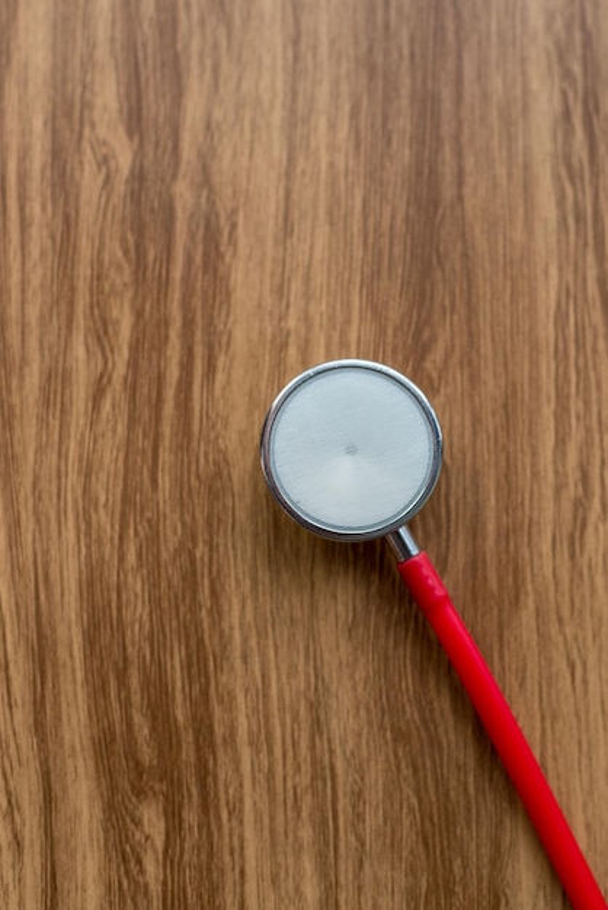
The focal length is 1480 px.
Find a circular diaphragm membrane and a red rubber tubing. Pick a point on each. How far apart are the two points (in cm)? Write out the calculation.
Circular diaphragm membrane: at (351, 449), depth: about 36.5 cm
Red rubber tubing: at (502, 733), depth: about 36.9 cm
Offset in the image plane: about 8.0 cm
Depth offset = 36.9 - 36.5 = 0.4 cm
Straight-line distance = sqrt(offset in the image plane^2 + depth offset^2) = sqrt(8.0^2 + 0.4^2) = 8.0 cm
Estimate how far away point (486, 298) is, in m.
0.385
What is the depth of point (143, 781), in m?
0.375
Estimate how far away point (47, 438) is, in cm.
38.0
